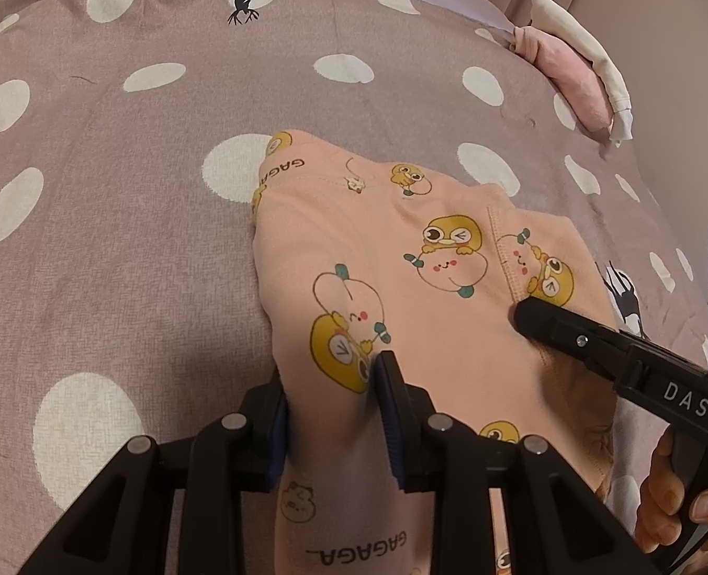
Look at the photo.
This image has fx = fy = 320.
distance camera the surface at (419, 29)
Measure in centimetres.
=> Estimated at 31.9 centimetres.
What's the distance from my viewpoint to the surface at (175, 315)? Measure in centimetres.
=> It's 12.9 centimetres away.
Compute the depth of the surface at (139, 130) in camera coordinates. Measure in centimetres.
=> That's 18.1 centimetres.
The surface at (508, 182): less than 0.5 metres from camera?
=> Yes.
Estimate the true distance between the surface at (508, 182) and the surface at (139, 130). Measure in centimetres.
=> 31.2 centimetres
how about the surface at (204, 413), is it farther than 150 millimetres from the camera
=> No.
